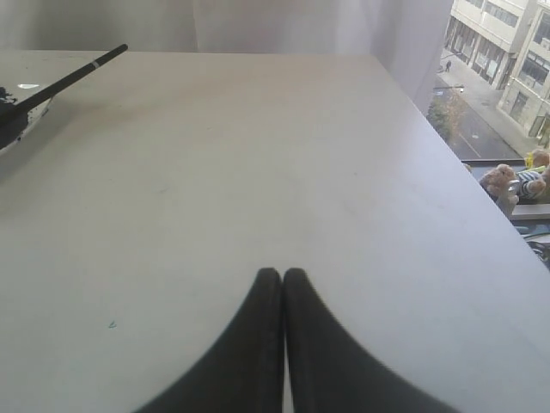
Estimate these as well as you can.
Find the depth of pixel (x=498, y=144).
226.4 cm.
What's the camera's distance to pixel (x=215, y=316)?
28.8 cm.
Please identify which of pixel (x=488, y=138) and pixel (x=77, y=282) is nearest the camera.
Pixel (x=77, y=282).
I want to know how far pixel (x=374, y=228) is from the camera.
36.5 cm.
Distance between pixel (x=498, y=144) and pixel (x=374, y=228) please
221.4 cm.
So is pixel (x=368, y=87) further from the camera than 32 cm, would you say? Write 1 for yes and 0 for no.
1
